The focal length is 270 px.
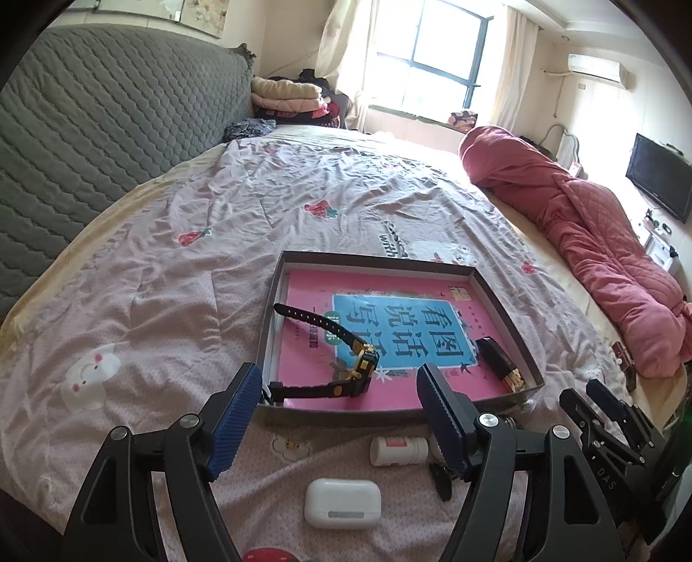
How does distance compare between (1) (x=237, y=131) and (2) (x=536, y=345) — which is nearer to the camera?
(2) (x=536, y=345)

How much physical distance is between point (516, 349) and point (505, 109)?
10.824 ft

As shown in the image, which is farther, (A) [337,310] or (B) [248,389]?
(A) [337,310]

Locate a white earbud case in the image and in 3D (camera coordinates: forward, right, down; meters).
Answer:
(342, 503), at (0.157, 0.000, 0.156)

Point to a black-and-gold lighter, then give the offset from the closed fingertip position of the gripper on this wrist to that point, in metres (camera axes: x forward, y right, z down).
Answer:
(501, 365), offset (0.132, 0.185, 0.046)

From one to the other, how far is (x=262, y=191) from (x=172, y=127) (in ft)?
1.769

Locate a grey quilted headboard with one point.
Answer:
(95, 129)

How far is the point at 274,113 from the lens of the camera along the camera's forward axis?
1491 millimetres

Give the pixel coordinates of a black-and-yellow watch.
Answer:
(361,374)

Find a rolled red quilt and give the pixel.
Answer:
(596, 255)

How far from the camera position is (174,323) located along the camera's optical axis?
0.863ft

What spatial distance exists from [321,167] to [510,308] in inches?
24.88

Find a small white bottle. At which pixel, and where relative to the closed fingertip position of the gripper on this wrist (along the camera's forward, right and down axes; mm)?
(398, 451), offset (62, 47, 95)

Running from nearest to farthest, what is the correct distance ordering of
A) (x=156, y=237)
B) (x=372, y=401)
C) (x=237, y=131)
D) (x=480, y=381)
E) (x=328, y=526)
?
(x=328, y=526), (x=372, y=401), (x=480, y=381), (x=156, y=237), (x=237, y=131)

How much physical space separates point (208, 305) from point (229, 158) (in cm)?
55.0

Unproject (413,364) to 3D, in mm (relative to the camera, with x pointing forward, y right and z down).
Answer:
(276, 77, 73)

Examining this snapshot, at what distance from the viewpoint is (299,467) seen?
0.173 m

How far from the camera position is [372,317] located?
1.061 feet

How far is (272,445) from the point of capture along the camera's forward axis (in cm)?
19.3

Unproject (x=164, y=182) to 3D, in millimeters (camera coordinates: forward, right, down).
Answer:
(564, -484, -313)

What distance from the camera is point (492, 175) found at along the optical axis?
88.7 cm

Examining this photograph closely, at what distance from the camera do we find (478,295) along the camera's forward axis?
381mm

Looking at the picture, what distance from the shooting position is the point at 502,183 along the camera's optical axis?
906 mm
